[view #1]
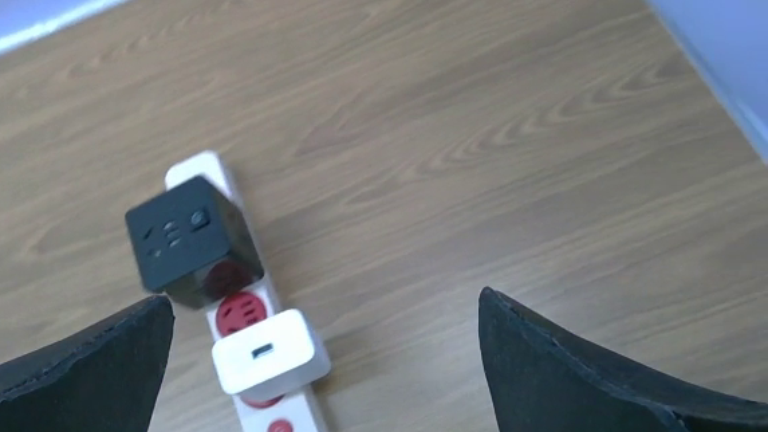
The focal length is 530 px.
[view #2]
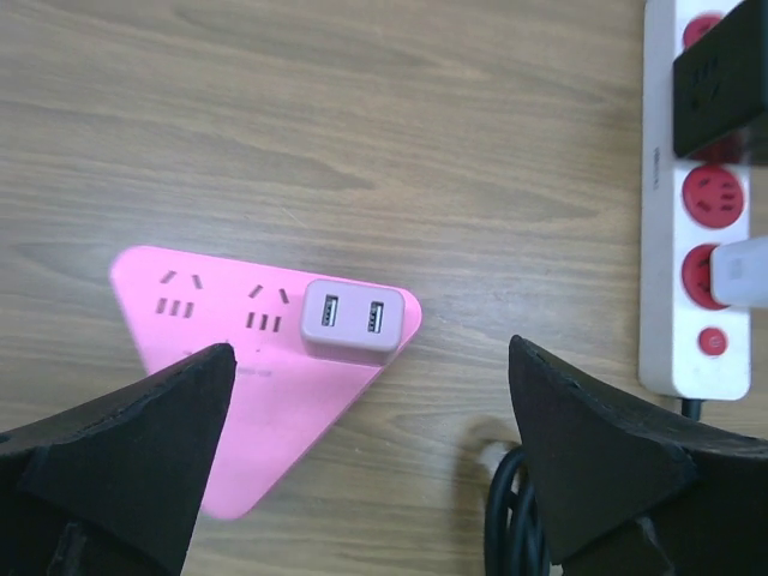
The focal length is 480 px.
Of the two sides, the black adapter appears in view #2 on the right.
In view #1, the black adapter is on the left.
